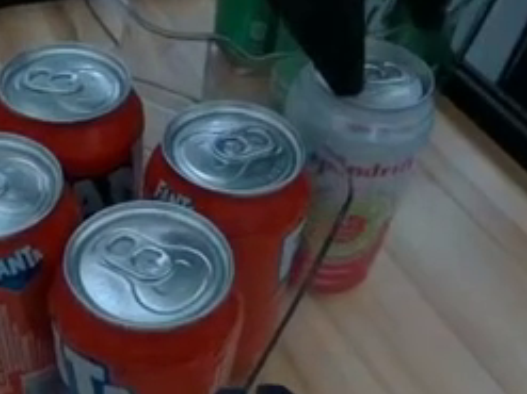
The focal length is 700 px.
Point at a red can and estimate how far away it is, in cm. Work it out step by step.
Position in the image: (65, 101)
Opposite edges: (16, 57), (134, 169)
Span in the image = √((134 - 16)² + (169 - 57)²) = 163 px
Actual span ≈ 6.8 cm
Depth = focal length · actual span / span in the image = 700 · 6.8 / 163 = 29.2 cm
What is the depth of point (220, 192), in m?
0.247
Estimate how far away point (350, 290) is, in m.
0.385
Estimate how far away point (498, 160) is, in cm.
46.5
